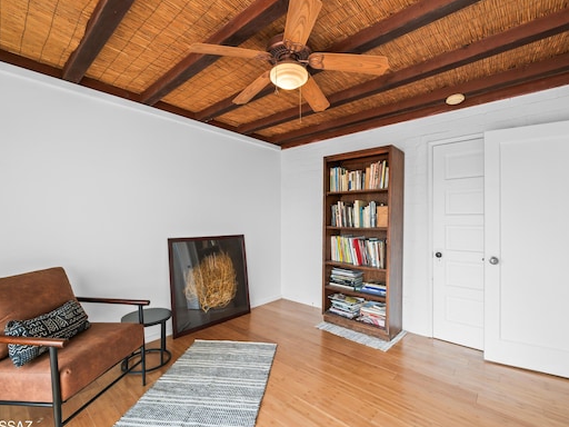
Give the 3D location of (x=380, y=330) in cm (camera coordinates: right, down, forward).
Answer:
(101, 122, 287)

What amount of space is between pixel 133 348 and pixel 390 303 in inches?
92.3

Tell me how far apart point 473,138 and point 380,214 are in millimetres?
1144

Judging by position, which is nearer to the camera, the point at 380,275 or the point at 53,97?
the point at 53,97

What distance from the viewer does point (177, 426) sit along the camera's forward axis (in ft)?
5.64

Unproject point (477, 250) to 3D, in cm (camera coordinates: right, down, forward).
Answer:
(187, 36, 263)

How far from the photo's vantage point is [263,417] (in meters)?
1.80

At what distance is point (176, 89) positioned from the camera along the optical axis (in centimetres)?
265

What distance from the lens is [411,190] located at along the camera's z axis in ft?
10.0

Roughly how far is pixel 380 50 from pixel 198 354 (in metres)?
3.00

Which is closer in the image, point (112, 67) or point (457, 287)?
point (112, 67)

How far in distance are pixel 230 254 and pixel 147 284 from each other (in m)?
1.03

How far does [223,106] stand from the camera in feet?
9.38

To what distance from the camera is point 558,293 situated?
84.5 inches

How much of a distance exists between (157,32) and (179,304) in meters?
2.54

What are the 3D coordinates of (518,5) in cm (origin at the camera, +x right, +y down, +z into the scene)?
(134, -119, 153)

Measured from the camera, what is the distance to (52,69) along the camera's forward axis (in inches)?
90.8

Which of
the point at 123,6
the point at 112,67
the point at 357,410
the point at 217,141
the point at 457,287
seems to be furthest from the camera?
the point at 217,141

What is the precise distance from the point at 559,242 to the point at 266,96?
278 centimetres

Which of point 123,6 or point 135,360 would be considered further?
point 135,360

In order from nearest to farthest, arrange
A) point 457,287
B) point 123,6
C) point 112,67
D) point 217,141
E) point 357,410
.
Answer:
point 123,6 → point 357,410 → point 112,67 → point 457,287 → point 217,141

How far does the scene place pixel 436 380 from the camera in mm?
2152

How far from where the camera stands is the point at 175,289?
10.0 feet
